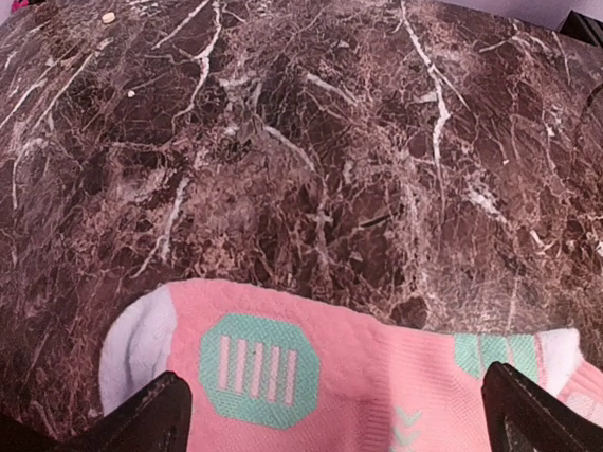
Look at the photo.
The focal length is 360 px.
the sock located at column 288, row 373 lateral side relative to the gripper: left
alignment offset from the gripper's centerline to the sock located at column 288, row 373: left 19 mm, down 30 mm
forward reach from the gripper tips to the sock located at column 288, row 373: 31 mm
